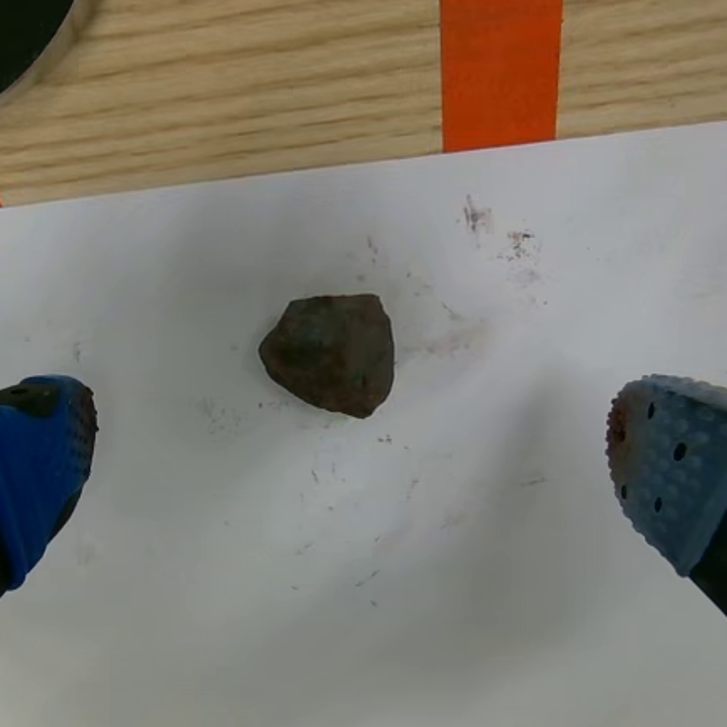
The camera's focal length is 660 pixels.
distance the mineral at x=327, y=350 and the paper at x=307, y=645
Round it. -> around 10 centimeters
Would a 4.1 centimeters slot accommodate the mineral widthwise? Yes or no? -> yes
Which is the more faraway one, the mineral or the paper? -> the paper
